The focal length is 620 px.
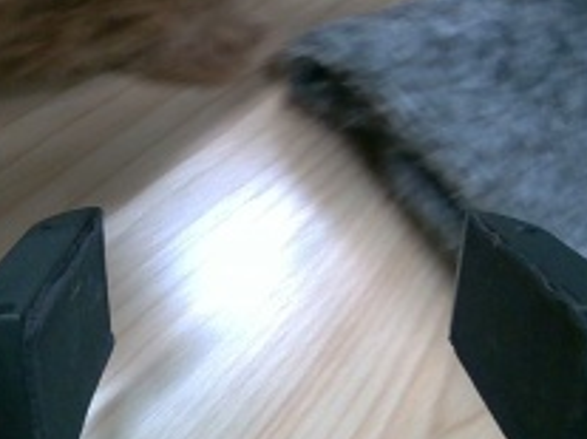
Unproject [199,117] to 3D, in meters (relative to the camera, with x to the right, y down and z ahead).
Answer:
(-0.027, -0.029, 0.176)

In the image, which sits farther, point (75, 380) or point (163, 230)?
point (163, 230)

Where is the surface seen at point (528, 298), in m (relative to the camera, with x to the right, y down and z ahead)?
(0.033, 0.011, 0.089)

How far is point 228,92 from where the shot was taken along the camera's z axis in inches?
7.24

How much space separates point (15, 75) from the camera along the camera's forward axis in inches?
6.52

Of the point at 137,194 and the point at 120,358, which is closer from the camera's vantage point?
the point at 120,358

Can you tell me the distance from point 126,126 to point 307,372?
0.08m

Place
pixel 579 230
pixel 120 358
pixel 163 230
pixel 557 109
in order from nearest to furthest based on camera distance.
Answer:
1. pixel 120 358
2. pixel 163 230
3. pixel 579 230
4. pixel 557 109

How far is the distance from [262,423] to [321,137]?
0.09 meters

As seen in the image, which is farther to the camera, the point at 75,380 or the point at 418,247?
the point at 418,247

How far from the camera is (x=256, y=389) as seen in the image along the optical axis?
0.14 meters

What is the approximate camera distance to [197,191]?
16.1 cm

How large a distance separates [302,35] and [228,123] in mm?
46

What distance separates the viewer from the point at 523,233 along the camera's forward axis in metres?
0.10

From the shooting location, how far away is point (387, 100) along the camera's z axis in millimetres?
178

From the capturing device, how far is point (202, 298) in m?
0.14

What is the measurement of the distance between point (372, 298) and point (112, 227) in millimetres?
67

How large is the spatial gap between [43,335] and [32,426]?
0.01 meters

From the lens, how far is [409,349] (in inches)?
5.91

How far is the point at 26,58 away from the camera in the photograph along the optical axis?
0.530 ft

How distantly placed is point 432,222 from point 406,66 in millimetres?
49

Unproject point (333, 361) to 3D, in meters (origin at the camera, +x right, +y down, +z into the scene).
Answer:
(0.009, 0.033, 0.144)

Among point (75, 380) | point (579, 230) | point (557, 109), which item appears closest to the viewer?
point (75, 380)
